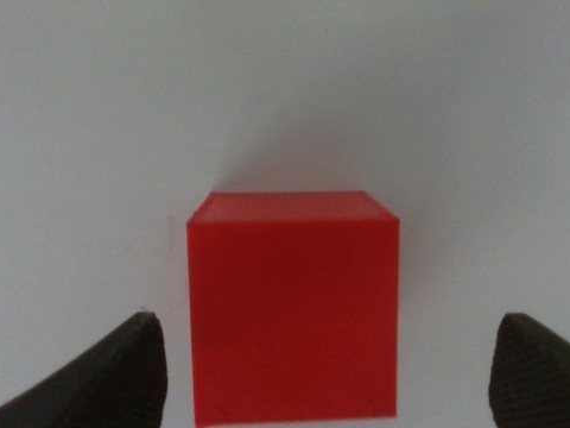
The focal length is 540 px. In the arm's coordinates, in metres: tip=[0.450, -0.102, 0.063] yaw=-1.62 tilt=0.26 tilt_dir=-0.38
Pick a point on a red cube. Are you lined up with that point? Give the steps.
Red cube: at (293, 306)
Going straight down, the gripper lands at: (322, 354)
Gap right in the image: about -0.007 m
Gap up in the image: about 0.012 m
Image right, in the arm's axes = (cos(yaw), sin(yaw)) = (cos(-1.62), sin(-1.62)) = (-0.049, -0.999)
Image up, in the arm's axes = (-sin(yaw), cos(yaw)) = (0.999, -0.049)
Move = gap right * image right + gap up * image up = -0.007 * (-0.049, -0.999) + 0.012 * (0.999, -0.049) = (0.012, 0.006) m
Goal = tip + move = (0.450, -0.102) + (0.012, 0.006) = (0.462, -0.096) m
Length of the move = sqrt(0.012^2 + 0.006^2) = 0.013 m
Lined up (within 0.02 m)? 0.013 < 0.02, so yes
